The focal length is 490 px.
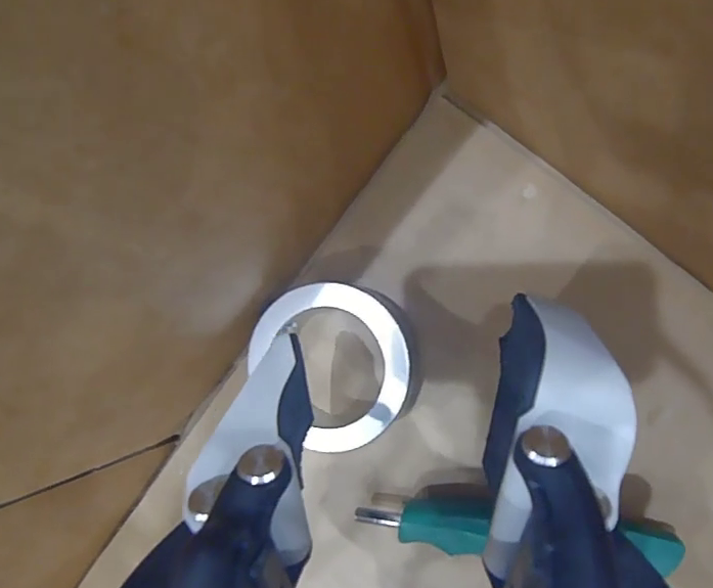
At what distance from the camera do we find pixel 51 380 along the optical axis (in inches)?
3.93

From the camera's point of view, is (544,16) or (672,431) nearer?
(544,16)

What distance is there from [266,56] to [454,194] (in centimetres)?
7.9

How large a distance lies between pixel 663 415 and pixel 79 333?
0.489 feet

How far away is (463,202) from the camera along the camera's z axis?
0.151 metres

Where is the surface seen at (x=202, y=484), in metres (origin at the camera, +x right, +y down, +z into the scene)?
(-0.028, 0.033, 0.087)

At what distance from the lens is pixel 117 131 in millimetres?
75

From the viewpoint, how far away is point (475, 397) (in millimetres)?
148

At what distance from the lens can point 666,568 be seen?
119 millimetres

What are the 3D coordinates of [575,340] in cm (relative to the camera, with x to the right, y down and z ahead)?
(4.6, 0.9, 9.8)

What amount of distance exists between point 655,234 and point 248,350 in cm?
13.3

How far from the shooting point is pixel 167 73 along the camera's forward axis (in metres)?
0.075

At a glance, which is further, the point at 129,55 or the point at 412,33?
the point at 412,33

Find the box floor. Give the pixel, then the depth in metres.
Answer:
(694,392), 0.129 metres

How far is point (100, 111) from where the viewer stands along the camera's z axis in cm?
7.1

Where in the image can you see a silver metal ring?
(346, 378)

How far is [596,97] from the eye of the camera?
0.094 m

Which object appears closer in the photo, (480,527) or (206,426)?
(480,527)

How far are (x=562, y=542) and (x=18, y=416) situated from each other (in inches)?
4.01
